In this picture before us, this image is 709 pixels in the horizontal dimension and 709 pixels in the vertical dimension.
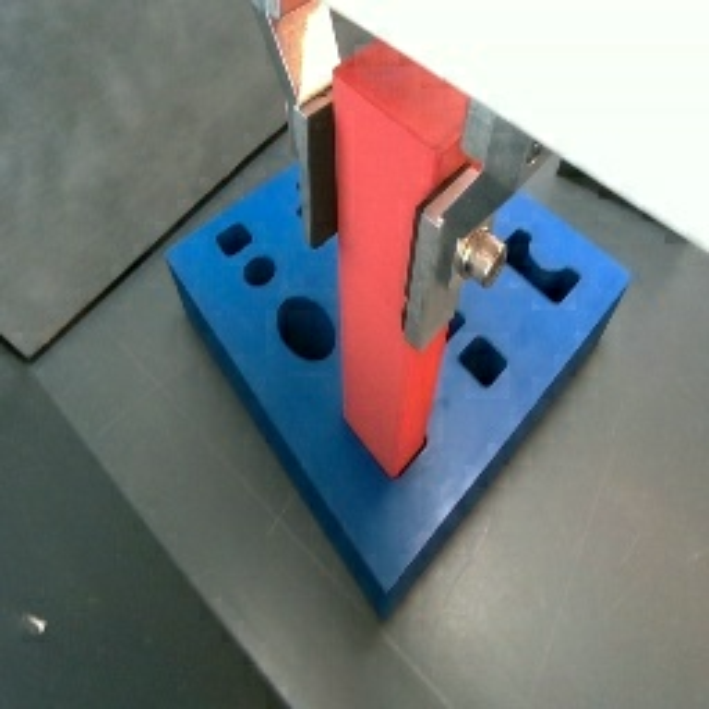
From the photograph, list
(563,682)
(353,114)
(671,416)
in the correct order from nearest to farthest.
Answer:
1. (353,114)
2. (563,682)
3. (671,416)

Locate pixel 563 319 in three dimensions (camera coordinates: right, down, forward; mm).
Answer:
(137, -18, 271)

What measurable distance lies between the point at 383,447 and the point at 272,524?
0.304ft

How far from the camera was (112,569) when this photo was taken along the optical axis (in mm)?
201

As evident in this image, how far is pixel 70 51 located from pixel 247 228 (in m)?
0.187

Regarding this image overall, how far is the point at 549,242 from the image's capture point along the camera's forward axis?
30.3cm

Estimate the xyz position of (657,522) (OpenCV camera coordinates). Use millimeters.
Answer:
(191, 76, 262)

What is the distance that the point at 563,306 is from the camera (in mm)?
276

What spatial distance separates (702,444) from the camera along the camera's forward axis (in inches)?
11.22

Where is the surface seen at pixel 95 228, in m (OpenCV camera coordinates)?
(-0.205, -0.079, 0.352)

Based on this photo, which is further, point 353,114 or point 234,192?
point 234,192

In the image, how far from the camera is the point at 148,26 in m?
0.377

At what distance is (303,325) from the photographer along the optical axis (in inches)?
11.95

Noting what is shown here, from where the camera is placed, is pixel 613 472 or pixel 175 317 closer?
pixel 613 472

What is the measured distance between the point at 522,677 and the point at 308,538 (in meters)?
0.129

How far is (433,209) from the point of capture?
4.45 inches

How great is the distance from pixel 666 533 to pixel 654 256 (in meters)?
0.192

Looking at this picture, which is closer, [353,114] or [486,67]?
[486,67]

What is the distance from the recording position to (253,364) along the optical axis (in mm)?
262

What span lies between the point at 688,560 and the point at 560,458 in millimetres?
78

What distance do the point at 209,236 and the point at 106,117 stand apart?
0.137 meters

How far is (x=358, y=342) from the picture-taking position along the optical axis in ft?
0.627

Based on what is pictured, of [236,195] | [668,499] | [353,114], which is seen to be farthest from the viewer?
[236,195]
